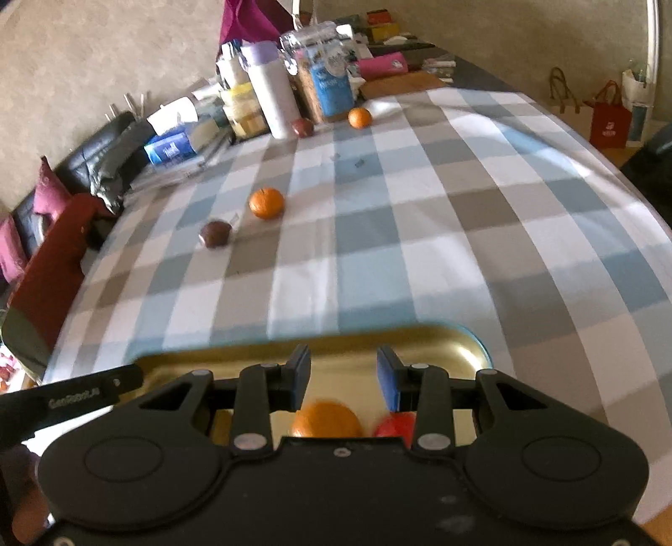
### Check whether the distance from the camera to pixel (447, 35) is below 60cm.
No

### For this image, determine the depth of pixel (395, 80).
Roughly 58.6cm from the viewpoint.

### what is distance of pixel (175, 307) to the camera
I'd say 31.5cm.

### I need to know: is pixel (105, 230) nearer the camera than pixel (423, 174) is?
No

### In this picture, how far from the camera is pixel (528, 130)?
About 38.2cm.

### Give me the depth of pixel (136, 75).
Estimated at 123.4cm.

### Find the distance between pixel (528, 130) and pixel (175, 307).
Around 54.1cm, point to point.

